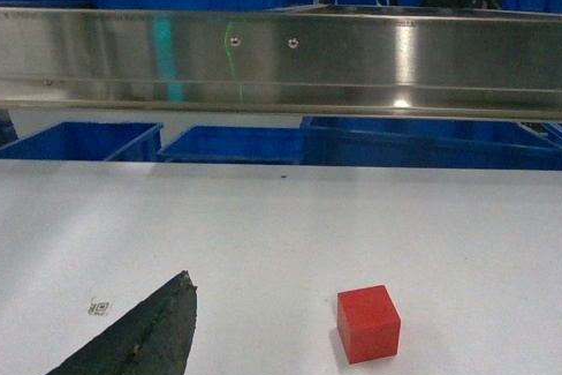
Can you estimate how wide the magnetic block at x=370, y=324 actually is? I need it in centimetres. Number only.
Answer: 4
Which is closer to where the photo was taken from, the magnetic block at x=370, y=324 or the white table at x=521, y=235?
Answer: magnetic block
